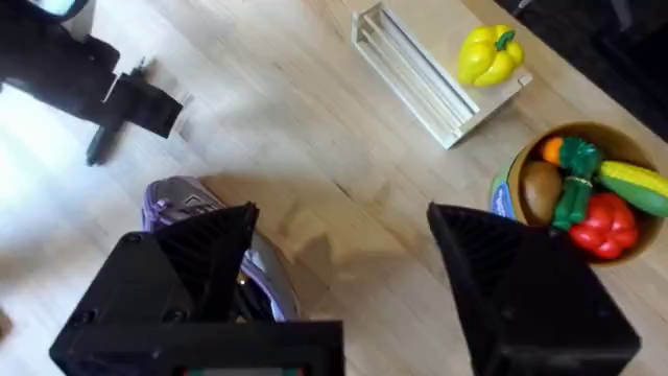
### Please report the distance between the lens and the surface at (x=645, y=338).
42.8 cm

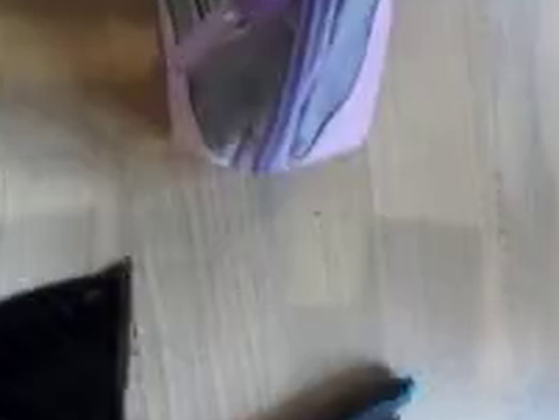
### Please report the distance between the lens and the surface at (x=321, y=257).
38.5 cm

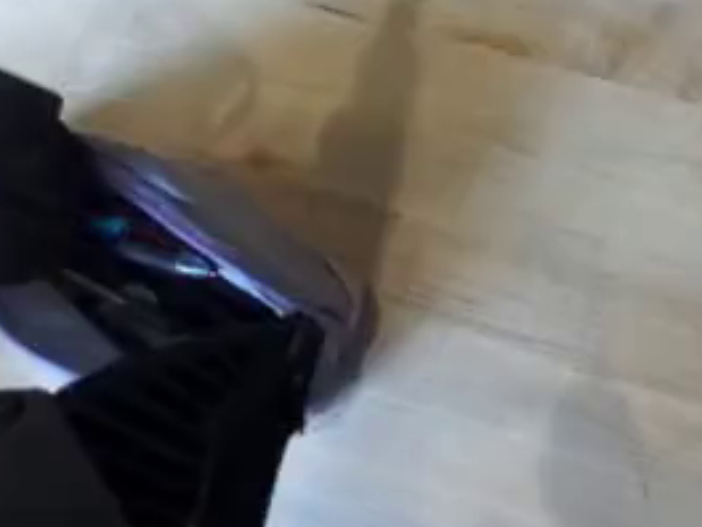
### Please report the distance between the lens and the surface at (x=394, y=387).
47.7 cm

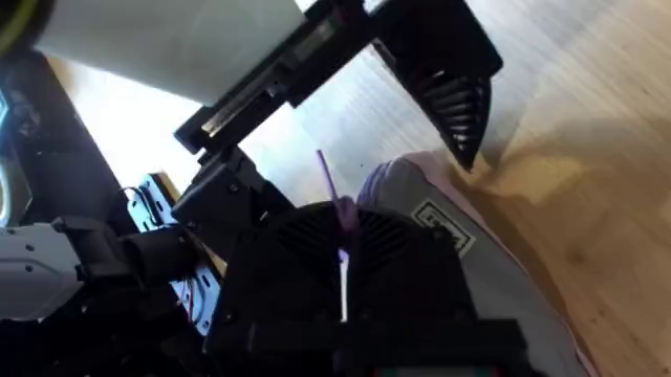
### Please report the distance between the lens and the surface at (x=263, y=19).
14.4 cm

